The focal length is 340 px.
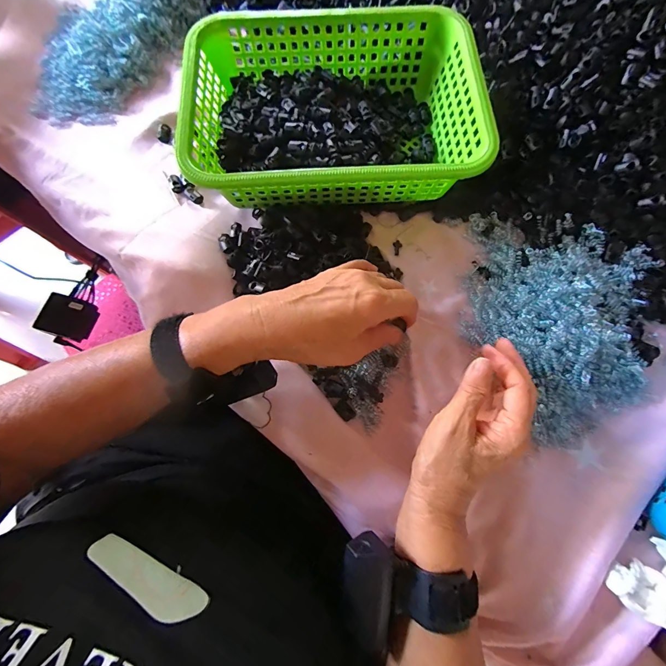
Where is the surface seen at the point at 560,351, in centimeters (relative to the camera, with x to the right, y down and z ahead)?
(21.9, 1.7, 32.1)

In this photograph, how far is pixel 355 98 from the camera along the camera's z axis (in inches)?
14.99

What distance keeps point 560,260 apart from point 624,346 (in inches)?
4.04

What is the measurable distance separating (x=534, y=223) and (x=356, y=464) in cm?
32.7

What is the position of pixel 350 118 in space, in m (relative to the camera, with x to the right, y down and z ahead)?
(0.020, -0.242, 0.371)

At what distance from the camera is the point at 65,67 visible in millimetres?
413

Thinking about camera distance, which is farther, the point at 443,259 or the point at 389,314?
the point at 443,259

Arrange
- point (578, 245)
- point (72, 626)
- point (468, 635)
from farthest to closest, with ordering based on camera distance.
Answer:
point (578, 245) > point (468, 635) > point (72, 626)

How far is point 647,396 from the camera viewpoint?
33.0 centimetres

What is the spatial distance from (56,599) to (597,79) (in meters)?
0.586

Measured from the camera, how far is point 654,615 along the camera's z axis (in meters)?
0.272

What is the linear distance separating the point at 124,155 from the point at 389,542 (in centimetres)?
50.3

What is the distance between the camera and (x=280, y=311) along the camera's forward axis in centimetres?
23.8

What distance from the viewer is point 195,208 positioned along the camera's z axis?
0.383 meters

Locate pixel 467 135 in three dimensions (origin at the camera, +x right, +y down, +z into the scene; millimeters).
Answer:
(138, -203, 339)

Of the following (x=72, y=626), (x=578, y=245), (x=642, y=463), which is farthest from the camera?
(x=578, y=245)

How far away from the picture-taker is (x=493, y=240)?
0.371m

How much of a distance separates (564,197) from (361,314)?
0.291 metres

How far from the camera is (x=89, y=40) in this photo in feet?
1.343

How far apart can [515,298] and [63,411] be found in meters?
0.396

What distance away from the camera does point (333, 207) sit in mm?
370

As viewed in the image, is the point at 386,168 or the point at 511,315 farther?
the point at 511,315
